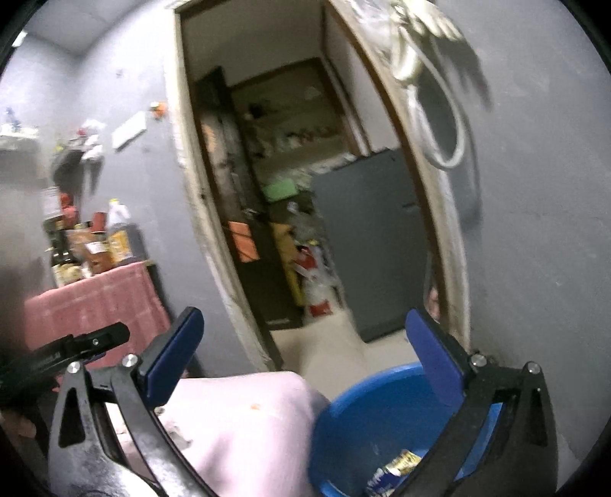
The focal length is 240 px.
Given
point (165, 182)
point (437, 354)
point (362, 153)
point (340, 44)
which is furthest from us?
point (362, 153)

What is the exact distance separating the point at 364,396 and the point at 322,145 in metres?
1.863

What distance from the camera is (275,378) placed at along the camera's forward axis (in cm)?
29.9

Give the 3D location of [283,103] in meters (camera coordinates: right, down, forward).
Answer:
(-0.155, -1.236, 1.824)

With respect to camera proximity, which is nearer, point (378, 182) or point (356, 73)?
point (378, 182)

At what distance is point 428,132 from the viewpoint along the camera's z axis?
576 mm

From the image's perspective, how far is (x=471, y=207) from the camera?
0.589 meters

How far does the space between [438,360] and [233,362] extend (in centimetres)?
81.4

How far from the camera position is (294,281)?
5.358 ft

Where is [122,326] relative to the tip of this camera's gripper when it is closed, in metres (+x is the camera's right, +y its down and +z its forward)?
(-0.152, 0.034, 0.017)

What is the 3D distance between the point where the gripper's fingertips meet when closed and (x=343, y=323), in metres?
1.369

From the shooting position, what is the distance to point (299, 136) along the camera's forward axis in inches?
73.18

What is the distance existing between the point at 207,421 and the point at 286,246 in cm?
141.8

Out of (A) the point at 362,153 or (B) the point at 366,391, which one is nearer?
(B) the point at 366,391

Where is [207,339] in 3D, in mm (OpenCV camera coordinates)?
(-327, 334, 722)

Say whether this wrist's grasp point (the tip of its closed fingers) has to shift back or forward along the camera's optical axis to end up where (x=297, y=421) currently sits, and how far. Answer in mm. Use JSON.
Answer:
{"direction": "forward", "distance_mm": 89}

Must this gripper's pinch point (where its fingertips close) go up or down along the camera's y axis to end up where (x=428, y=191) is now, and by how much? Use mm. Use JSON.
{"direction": "up", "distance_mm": 198}

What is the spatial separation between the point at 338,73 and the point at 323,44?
1.168 ft

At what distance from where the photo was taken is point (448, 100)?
0.455 metres

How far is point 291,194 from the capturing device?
1.750 metres

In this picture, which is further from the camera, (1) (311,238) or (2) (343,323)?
(1) (311,238)

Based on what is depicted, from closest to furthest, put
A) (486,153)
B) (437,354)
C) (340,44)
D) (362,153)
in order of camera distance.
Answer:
(437,354) < (486,153) < (340,44) < (362,153)

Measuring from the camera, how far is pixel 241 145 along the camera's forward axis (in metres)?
1.451

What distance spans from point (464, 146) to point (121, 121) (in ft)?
3.956

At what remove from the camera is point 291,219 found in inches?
66.37

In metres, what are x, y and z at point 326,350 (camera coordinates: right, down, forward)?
(0.134, 0.574, 1.161)

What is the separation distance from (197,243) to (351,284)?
0.678m
